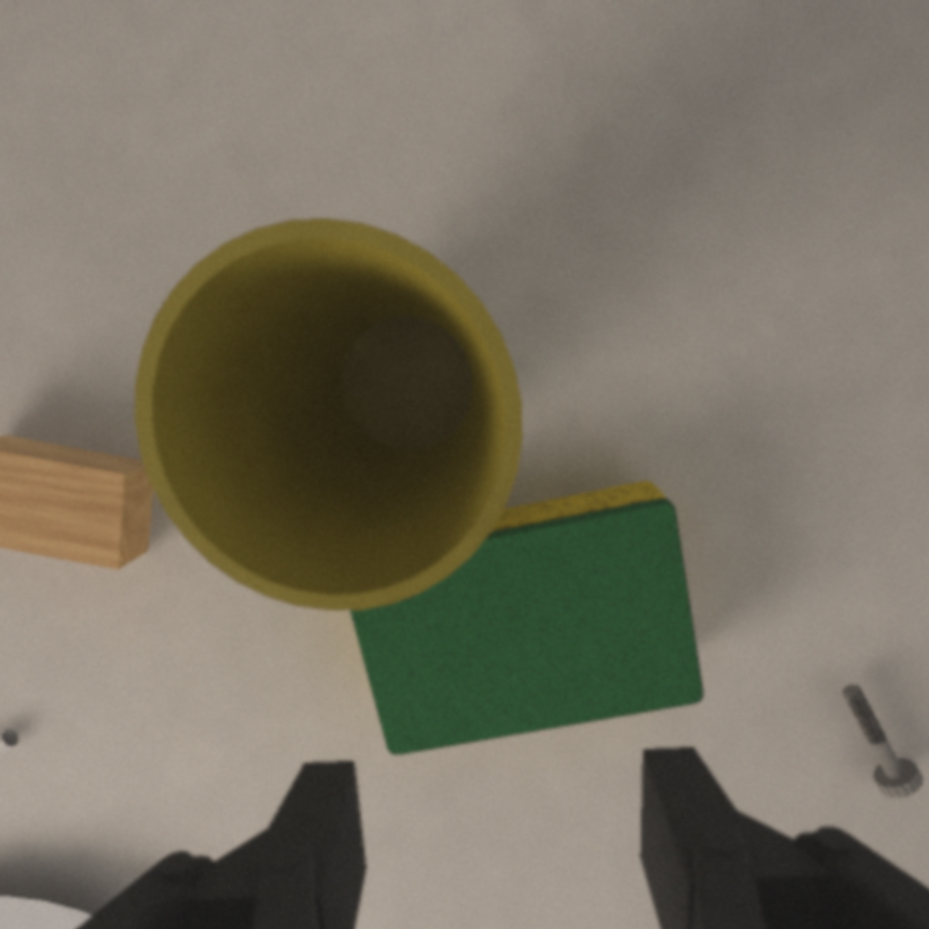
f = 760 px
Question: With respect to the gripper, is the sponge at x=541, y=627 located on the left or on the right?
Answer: right

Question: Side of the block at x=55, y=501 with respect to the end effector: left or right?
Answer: left

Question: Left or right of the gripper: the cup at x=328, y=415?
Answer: left

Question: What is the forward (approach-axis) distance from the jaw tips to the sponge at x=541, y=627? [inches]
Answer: 3.5 in

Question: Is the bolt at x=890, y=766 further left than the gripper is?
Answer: no

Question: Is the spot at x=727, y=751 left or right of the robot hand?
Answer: right

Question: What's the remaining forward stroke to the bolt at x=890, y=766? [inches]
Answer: 4.1 in

